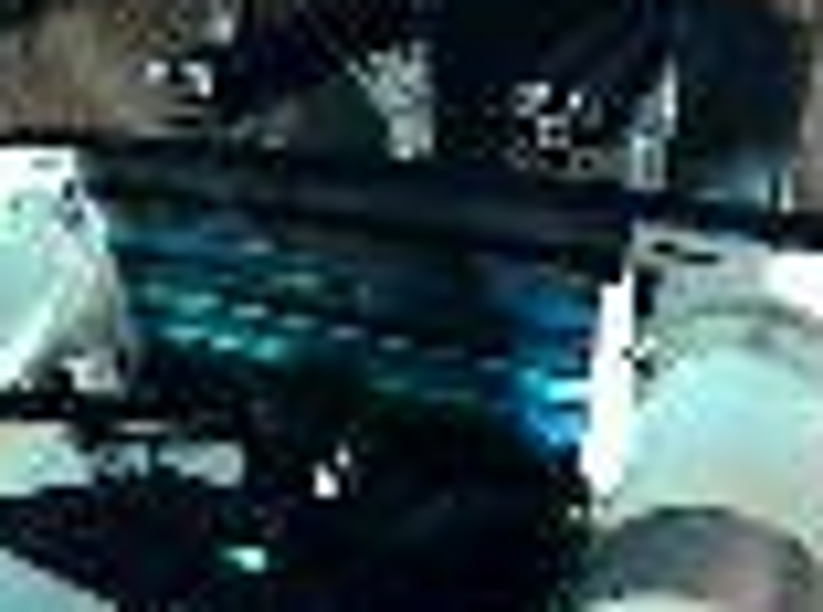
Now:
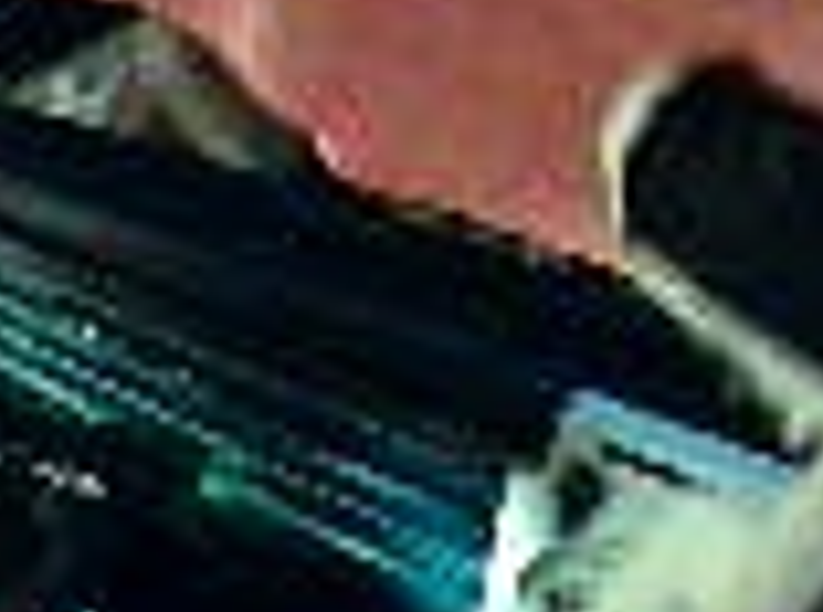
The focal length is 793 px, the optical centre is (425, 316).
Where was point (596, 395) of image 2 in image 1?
[649, 221]
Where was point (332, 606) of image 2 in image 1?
[473, 479]
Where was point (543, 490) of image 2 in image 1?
[625, 293]
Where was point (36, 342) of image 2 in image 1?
[250, 307]
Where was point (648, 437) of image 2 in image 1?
[691, 238]
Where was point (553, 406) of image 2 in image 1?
[626, 235]
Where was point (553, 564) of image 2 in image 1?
[637, 347]
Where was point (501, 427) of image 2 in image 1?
[596, 262]
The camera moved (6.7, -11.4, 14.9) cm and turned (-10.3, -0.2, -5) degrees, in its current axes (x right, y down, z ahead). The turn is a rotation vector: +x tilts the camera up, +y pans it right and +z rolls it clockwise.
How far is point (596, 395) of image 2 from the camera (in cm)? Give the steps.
In image 1: (649, 221)
Lens distortion: small
Corrected for the turn = (649, 221) rotated by (10.3, 0.2, 5) degrees = (674, 93)
Parallax in y = 93 - 395 = -302 px
Pixels from centre = 93 - 316 = -223 px
Depth = (focal length * move down - pixels from centre * move ahead) / parallax = (793 * (-11.4) - (-223) * 14.9) / (-302) = (-9040.2 - (-3322.7)) / (-302) = -5717.5 / (-302) = 18.9 cm
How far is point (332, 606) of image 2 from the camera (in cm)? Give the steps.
In image 1: (473, 479)
Lens distortion: too large to triangulate
Depth: about 33.8 cm
